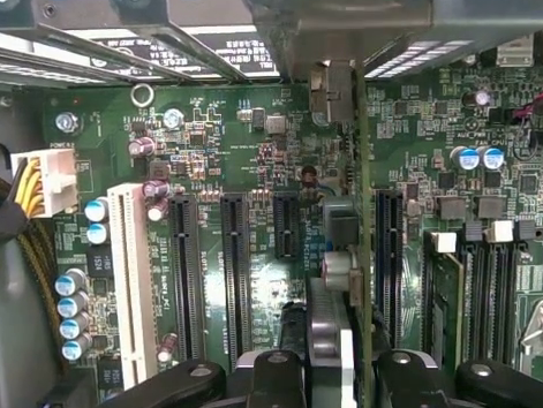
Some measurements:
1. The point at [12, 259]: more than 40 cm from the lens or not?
Nope.
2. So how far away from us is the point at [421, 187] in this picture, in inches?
7.0 in from the camera.
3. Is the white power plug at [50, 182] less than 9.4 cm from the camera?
Nope.
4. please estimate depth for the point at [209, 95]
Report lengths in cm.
Roughly 17.7 cm from the viewpoint.
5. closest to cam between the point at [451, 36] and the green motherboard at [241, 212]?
The point at [451, 36] is nearer the lens.
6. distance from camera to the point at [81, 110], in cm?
The point at [81, 110] sits about 18.0 cm away.
